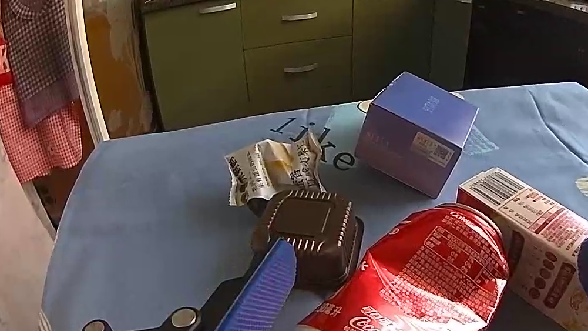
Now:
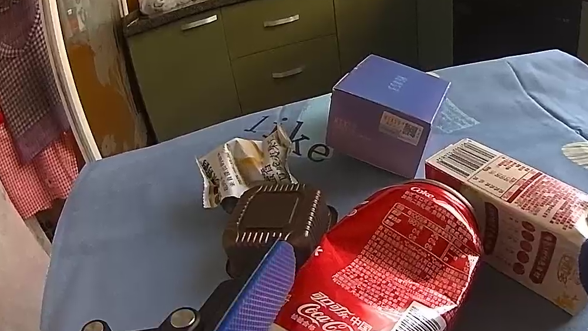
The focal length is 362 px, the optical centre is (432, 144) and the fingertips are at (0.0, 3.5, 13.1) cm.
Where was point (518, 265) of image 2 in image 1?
[534, 290]
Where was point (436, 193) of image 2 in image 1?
[472, 219]
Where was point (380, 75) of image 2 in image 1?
[414, 94]
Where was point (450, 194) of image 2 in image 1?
[483, 221]
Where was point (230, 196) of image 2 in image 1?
[259, 197]
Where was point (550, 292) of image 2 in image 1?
[561, 317]
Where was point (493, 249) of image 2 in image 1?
[513, 273]
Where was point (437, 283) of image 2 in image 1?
[470, 303]
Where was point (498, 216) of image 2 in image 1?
[523, 244]
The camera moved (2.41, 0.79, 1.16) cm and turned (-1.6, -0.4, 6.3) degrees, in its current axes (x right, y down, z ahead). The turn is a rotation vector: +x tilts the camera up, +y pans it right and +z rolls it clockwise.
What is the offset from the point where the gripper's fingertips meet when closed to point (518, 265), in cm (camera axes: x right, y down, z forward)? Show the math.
Match in image 1: (534, 290)
Lens distortion: too large to triangulate
Estimated depth: about 18.7 cm
Right of the camera: about 4.7 cm
Down from the camera: about 6.6 cm
Offset = (right, down, depth) - fingertips = (4.7, 6.6, 18.7) - (0.0, 3.5, 13.1) = (4.7, 3.1, 5.6) cm
If I closed now, would that point be between the fingertips? no
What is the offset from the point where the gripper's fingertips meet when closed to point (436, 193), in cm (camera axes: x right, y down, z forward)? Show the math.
Match in image 1: (472, 219)
Lens distortion: small
With the camera's turn undone = (472, 219) rotated by (1.6, 0.4, -6.3) degrees = (482, 204)
Parallax in x = 482 - 436 = 46 px
Pixels from centre = 482 - 432 = 50 px
Depth = (focal length * move right - pixels from centre * move ahead) / parallax = (362 * 2.41 - 50 * 1.16) / 46 = (872.42 - 58) / 46 = 814.42 / 46 = 17.7 cm
Right of the camera = (x - centre x) * depth / focal length = (436 - 432) * 17.7 / 362 = 0.2 cm
Down from the camera = (y - centre y) * depth / focal length = (193 - 144) * 17.7 / 362 = 2.4 cm
Offset = (right, down, depth) - fingertips = (0.2, 2.4, 17.7) - (0.0, 3.5, 13.1) = (0.2, -1.1, 4.6) cm
If I closed now, would that point be between the fingertips? no
